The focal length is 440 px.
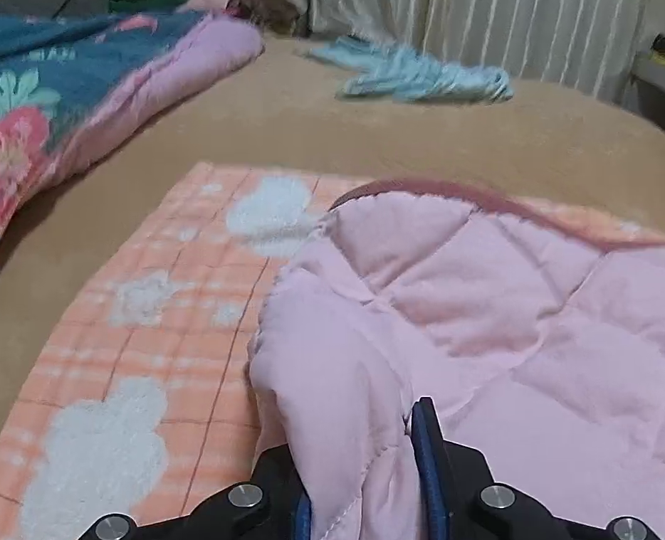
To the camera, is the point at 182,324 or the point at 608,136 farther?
the point at 608,136

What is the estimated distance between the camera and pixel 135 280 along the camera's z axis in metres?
0.34

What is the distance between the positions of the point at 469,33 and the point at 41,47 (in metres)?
2.22

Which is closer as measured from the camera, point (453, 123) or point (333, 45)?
point (453, 123)

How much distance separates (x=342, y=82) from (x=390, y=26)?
1594 mm

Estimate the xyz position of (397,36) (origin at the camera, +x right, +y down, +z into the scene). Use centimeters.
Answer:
(33.6, -131.7, 219.5)

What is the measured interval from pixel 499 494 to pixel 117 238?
414 millimetres

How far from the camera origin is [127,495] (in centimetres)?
20.0

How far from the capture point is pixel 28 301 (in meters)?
0.32

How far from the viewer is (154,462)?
0.22 meters

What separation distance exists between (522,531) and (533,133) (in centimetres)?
85.1

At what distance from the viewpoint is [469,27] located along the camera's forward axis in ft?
6.96

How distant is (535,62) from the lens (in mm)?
2173

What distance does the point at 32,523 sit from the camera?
17.4cm

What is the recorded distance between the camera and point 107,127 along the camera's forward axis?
0.51m

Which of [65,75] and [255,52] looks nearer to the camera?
[65,75]

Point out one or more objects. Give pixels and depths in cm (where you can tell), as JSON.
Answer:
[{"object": "pink quilted blanket", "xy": [618, 368]}, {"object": "tan bed", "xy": [548, 139], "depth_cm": 75.6}]

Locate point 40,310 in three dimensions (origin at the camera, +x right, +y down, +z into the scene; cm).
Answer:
(-25.0, 2.8, 31.4)
